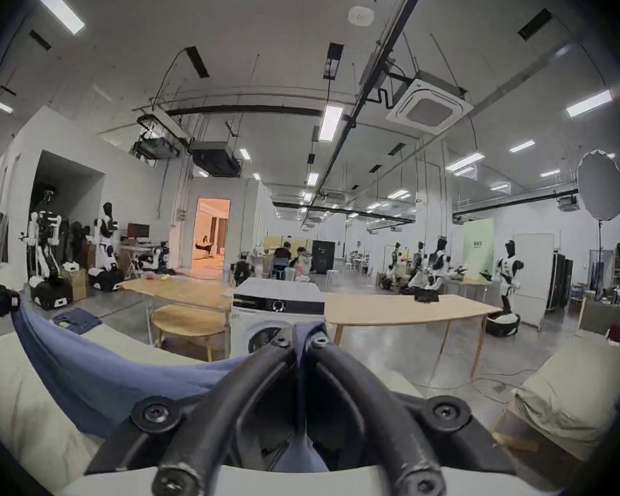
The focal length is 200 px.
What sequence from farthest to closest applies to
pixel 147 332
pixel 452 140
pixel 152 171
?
pixel 452 140 → pixel 152 171 → pixel 147 332

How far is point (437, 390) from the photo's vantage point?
132.2 cm

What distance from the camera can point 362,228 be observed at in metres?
8.18

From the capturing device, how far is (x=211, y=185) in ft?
19.10

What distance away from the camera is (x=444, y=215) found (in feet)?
18.49

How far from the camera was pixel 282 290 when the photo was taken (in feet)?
4.58

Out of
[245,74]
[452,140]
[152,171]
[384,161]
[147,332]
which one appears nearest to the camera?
[147,332]

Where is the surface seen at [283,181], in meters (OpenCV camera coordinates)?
(-1.143, -2.871, 8.465)

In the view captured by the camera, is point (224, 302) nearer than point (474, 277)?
Yes

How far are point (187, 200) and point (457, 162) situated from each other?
7641 mm

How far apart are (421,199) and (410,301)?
542.6 cm

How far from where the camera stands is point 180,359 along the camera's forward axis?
768mm

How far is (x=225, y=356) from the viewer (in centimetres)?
155.2

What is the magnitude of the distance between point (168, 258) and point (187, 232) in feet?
9.24

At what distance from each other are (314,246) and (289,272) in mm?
6015

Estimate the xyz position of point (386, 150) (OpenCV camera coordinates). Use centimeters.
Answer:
(306.1, -382.1, 713.7)

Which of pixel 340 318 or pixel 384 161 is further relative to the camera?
pixel 384 161

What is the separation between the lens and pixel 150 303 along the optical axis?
139.5 cm

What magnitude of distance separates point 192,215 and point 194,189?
0.84 metres

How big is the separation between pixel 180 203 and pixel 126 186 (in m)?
1.83

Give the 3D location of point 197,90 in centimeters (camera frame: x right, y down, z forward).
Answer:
(-299.5, -427.2, 385.4)

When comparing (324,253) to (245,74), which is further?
(324,253)

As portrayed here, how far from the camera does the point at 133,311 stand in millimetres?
2048
